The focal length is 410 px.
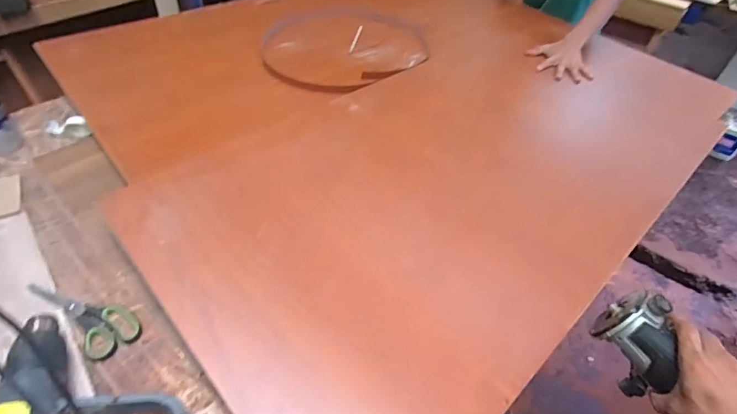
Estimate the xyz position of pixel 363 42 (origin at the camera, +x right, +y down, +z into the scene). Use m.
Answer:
(-0.015, -0.455, 1.135)

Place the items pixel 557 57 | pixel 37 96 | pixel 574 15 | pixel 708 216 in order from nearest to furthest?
1. pixel 557 57
2. pixel 574 15
3. pixel 37 96
4. pixel 708 216

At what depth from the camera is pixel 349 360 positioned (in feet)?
1.700

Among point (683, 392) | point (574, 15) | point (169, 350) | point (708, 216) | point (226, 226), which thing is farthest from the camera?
point (708, 216)

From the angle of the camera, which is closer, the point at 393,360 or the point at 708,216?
the point at 393,360

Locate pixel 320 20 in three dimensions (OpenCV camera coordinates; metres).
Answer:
(-0.148, -0.575, 1.268)

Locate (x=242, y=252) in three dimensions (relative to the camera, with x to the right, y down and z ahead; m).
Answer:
(-0.186, 0.067, 0.605)

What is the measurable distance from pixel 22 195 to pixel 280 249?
0.504 meters

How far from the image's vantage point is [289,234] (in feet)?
2.110

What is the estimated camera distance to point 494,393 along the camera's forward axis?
49.6 cm

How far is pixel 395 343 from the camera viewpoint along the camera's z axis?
21.74 inches

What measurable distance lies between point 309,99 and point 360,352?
0.575 m

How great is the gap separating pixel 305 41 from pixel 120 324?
2.838 feet

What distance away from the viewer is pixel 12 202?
28.20 inches

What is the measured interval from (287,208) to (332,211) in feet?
0.245

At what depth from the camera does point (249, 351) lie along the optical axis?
1.657 feet

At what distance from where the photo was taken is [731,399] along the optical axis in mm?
415

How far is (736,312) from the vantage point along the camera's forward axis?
1.718m

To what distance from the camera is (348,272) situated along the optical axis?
2.034ft

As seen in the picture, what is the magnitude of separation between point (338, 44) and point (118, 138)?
2.044 ft

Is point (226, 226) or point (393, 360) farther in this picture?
point (226, 226)

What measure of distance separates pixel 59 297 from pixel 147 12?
163.9 cm

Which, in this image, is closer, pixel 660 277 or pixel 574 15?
pixel 574 15
